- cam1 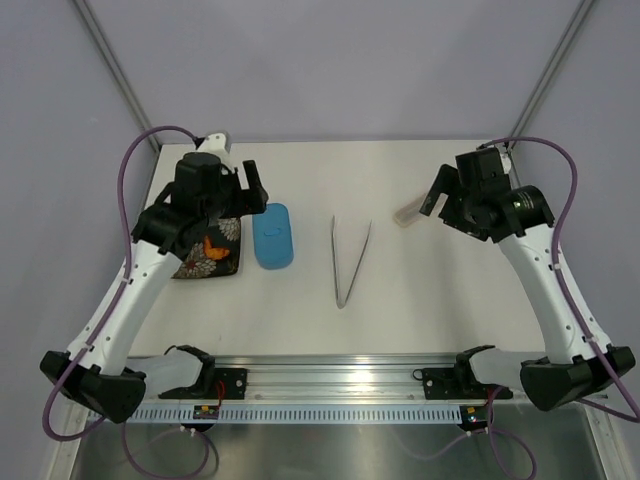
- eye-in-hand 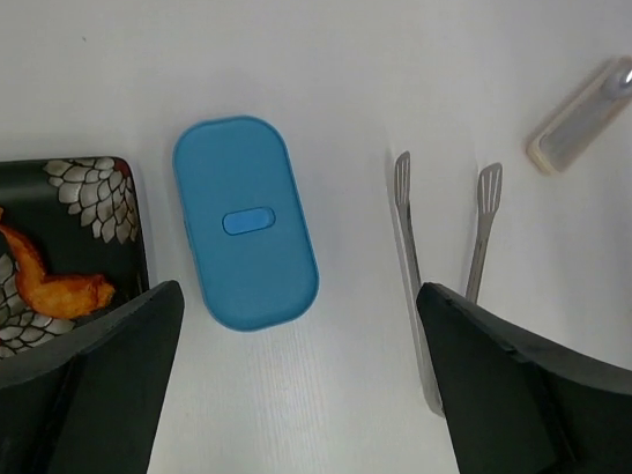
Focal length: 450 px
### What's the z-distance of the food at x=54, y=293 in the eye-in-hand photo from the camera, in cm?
Approximately 36.4 centimeters.

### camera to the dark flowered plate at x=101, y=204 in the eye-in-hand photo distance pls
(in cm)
Approximately 39.7 centimeters.

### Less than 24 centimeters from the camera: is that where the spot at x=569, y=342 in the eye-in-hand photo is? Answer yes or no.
No.

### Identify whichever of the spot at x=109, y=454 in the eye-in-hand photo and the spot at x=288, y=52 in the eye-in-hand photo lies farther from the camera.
The spot at x=288, y=52 in the eye-in-hand photo.

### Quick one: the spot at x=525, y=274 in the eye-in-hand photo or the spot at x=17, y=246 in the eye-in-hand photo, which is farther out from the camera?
The spot at x=525, y=274 in the eye-in-hand photo.

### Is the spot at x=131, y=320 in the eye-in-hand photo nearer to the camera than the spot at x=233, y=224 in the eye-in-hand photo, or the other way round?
The spot at x=131, y=320 in the eye-in-hand photo.

